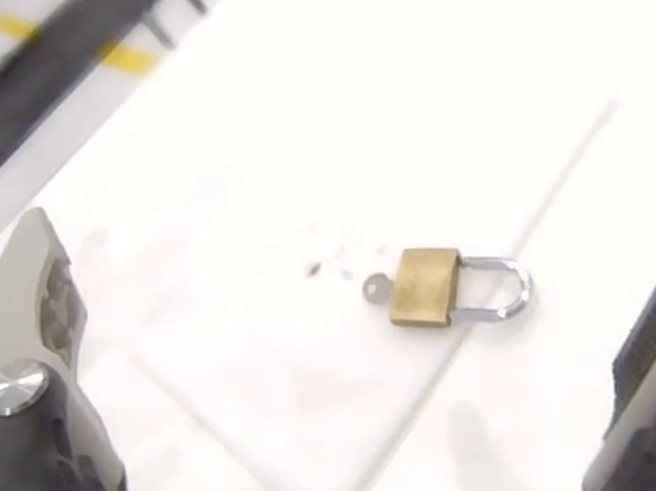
For the padlock, the width is 0.043 m.
The longest visible dimension of the padlock is 0.098 m.
The distance from the camera to the padlock is 0.339 m.
